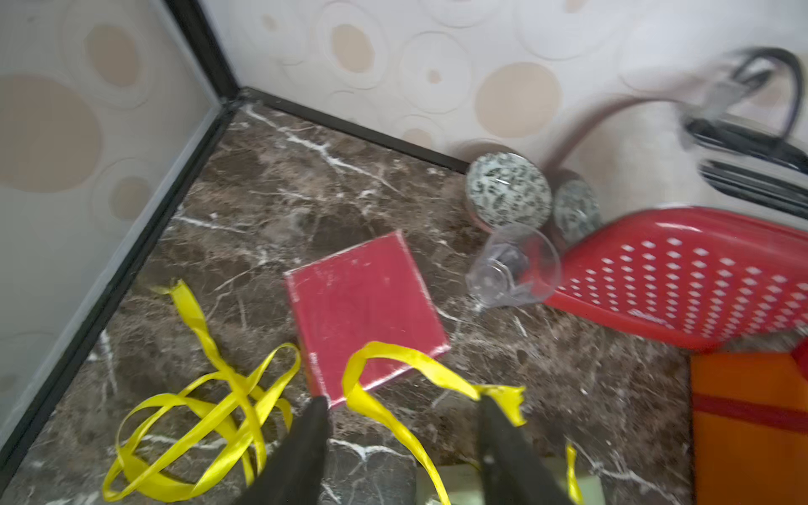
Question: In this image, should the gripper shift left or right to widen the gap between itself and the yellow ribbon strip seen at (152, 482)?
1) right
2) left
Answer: 1

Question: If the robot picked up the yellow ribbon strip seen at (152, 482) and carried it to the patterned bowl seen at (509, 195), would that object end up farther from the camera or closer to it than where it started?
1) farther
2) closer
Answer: 1

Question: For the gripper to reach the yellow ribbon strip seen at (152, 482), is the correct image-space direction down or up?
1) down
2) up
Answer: 1

